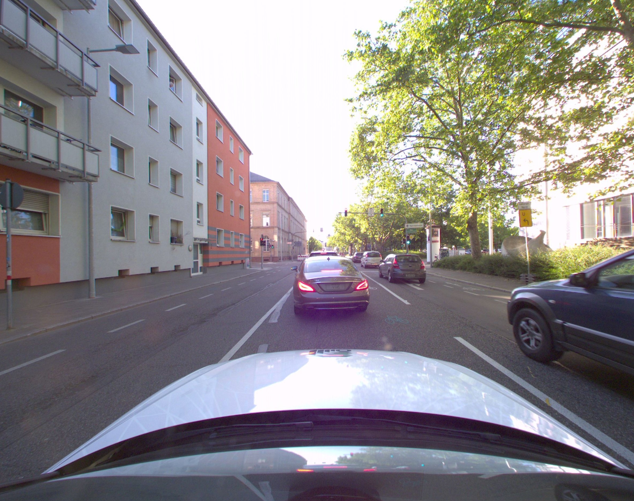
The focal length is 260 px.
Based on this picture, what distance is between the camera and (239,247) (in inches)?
972

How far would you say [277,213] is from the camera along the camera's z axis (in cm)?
4517

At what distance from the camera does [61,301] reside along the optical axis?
28.7 ft

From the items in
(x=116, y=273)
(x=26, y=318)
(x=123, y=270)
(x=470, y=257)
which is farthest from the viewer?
(x=470, y=257)

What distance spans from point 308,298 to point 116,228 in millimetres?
10651

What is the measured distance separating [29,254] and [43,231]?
1.03 metres

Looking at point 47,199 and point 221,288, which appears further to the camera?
point 221,288

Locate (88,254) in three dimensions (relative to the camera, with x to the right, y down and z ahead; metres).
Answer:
(-8.03, 0.16, 9.49)

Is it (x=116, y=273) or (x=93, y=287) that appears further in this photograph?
(x=116, y=273)

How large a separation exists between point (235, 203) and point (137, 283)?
43.7 feet

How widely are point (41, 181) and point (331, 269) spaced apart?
357 inches

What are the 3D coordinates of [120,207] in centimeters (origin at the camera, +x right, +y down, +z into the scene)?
(-798, -172, 1091)

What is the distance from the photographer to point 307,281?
5.83 m

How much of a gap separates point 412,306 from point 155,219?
41.8 ft

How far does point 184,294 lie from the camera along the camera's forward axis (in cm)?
1069

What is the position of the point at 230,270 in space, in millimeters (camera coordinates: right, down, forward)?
(-7455, 1706, 22920)

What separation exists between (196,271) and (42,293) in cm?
944

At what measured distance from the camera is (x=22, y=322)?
636cm

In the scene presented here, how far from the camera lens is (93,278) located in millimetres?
9415

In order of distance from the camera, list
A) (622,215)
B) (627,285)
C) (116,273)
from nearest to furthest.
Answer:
(627,285)
(116,273)
(622,215)

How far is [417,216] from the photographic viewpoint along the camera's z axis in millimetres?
46011

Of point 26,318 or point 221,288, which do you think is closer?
point 26,318

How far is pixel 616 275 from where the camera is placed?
283cm
